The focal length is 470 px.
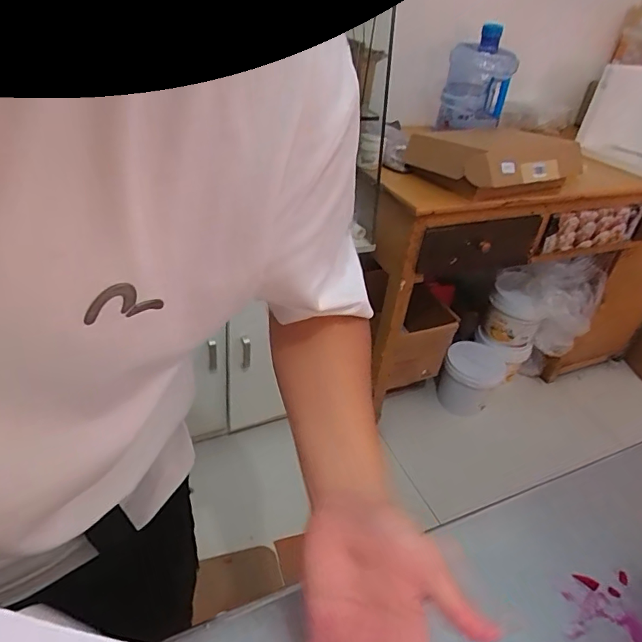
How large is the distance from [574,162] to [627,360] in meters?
1.001

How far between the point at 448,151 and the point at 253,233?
98.3cm

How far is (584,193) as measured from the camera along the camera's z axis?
3.686 feet

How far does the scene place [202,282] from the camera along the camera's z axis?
257 millimetres

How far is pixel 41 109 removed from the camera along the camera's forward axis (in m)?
0.168

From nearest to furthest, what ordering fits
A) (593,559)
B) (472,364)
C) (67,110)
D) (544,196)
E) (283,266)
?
(67,110) → (283,266) → (593,559) → (544,196) → (472,364)

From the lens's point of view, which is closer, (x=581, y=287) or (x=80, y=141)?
(x=80, y=141)

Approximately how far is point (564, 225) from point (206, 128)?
3.873 feet

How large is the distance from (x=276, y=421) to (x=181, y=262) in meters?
1.210

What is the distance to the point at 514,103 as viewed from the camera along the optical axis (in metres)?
1.523

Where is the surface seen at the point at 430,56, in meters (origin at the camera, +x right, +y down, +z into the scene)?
(0.330, -0.800, 1.432)

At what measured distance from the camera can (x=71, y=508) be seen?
0.315m

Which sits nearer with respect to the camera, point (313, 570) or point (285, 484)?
point (313, 570)

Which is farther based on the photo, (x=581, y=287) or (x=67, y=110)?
(x=581, y=287)

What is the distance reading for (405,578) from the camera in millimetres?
290

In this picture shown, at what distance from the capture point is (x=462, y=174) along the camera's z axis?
1028 mm

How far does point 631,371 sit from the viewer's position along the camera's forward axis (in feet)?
5.708

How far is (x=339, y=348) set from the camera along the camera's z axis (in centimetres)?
35.8

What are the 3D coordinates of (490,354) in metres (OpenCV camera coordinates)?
(0.562, 0.112, 1.572)

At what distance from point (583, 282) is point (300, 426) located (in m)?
1.325

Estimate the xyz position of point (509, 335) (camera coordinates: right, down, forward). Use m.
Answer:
(0.617, 0.048, 1.551)

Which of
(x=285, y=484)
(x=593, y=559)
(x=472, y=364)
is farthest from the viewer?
(x=472, y=364)

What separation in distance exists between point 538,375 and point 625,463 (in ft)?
3.993
